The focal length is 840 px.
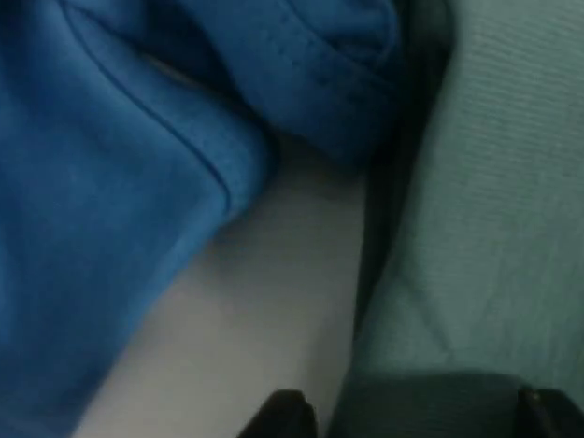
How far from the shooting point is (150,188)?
105 mm

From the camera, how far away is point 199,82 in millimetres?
110

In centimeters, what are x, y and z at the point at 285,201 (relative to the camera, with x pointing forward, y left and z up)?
(12.4, 0.1, 0.3)

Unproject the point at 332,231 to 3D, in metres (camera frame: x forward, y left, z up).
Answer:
(0.123, -0.006, -0.002)

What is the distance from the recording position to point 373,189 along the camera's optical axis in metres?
0.121

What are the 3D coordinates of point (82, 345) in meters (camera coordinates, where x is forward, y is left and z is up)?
(0.106, 0.025, -0.015)

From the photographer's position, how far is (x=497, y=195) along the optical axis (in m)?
0.108

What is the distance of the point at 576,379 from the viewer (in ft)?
0.372

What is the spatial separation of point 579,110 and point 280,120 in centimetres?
3.9

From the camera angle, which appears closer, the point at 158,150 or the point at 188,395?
the point at 158,150

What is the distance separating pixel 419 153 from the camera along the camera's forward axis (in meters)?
0.118

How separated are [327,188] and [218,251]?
0.72 inches

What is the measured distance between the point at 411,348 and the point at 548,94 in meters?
0.038

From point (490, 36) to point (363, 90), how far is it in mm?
18

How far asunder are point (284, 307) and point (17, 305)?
3.7cm

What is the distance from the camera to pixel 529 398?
0.109 m

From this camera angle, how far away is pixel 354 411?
11.3 centimetres

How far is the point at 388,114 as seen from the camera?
4.36 inches
